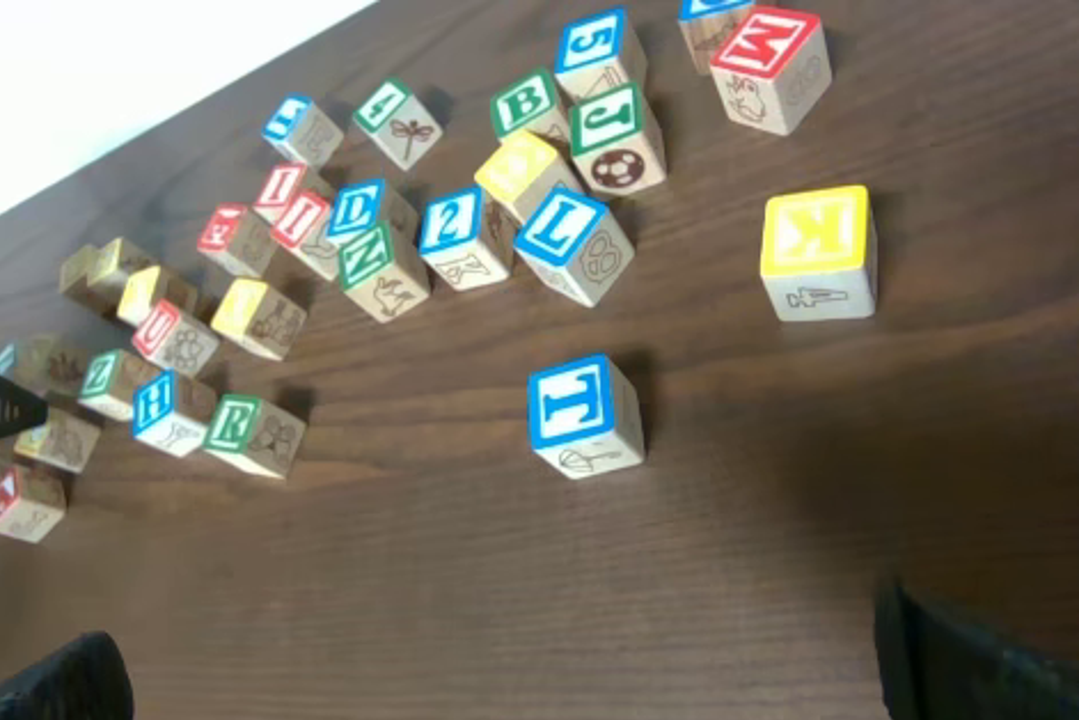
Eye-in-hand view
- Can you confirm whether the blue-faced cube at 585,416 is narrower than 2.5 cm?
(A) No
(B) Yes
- (A)
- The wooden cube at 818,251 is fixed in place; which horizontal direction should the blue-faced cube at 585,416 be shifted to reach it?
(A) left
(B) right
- (B)
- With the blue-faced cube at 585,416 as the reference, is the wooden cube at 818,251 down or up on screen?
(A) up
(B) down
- (A)
